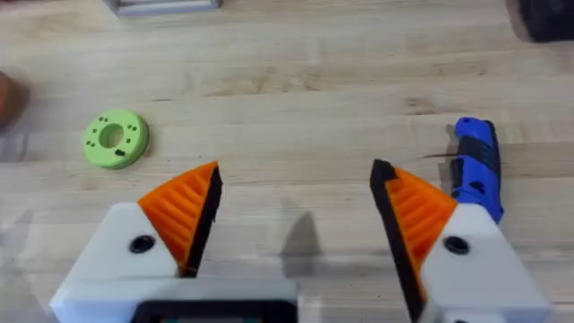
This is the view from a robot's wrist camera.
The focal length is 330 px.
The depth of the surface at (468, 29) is 0.470 m.
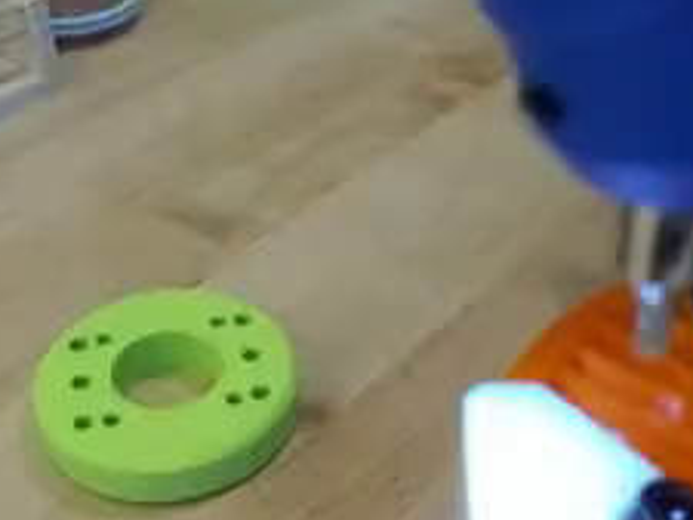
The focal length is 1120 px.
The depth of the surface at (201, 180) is 0.509 m.
